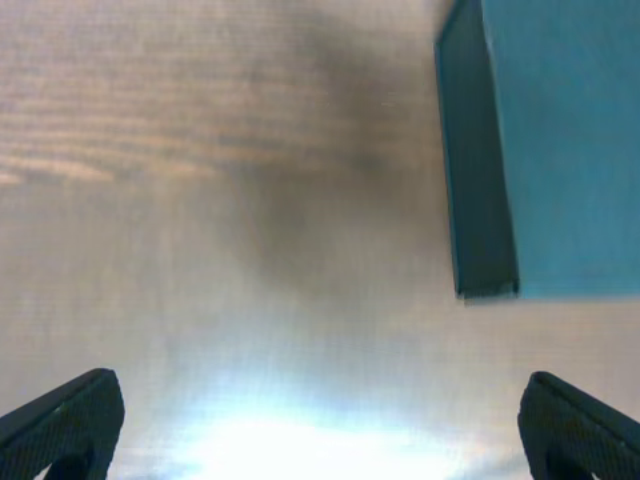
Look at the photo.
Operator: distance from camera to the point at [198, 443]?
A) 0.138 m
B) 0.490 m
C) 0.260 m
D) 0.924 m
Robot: C
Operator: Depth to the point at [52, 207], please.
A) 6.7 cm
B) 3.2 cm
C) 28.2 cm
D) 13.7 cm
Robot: C
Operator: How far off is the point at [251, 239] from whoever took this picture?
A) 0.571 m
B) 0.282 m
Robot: B
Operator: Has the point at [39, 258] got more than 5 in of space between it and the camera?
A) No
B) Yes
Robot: B
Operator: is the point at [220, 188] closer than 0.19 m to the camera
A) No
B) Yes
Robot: A
